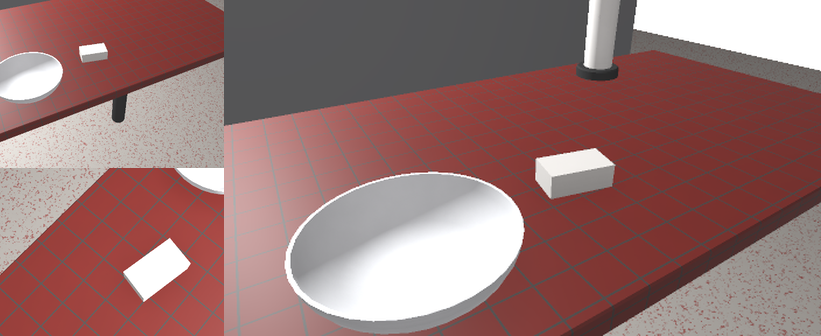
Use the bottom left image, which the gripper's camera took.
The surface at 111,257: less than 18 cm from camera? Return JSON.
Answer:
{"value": false}
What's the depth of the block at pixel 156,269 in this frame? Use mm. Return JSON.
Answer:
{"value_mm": 408}
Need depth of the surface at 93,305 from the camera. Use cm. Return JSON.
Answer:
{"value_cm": 43}
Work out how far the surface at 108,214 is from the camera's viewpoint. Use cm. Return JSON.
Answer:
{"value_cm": 47}
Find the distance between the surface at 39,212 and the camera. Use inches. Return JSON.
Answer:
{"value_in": 58}
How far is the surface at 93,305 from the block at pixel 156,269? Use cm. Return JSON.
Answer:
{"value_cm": 10}
